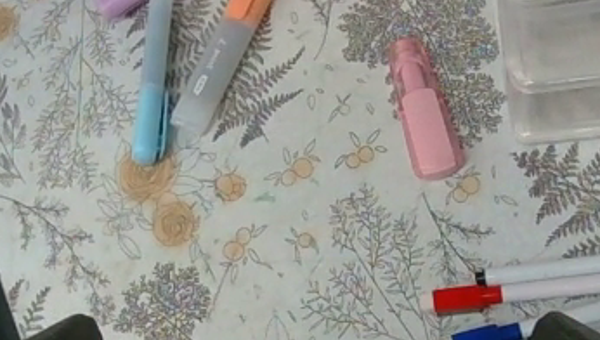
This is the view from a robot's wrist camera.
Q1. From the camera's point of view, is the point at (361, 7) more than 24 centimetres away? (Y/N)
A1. Y

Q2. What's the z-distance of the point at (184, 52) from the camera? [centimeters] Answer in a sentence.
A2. In camera coordinates, the point at (184, 52) has a depth of 48.4 centimetres.

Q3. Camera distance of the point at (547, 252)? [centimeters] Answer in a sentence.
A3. The point at (547, 252) appears at a camera distance of 37.4 centimetres.

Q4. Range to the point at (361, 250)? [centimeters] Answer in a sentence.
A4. In camera coordinates, the point at (361, 250) has a depth of 40.2 centimetres.

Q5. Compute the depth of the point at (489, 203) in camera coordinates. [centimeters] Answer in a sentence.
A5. The range from the camera to the point at (489, 203) is 39.1 centimetres.

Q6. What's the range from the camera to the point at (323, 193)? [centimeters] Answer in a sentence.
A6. The depth of the point at (323, 193) is 42.1 centimetres.

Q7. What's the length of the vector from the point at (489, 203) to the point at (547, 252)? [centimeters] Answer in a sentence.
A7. distance from the point at (489, 203) to the point at (547, 252) is roughly 3.9 centimetres

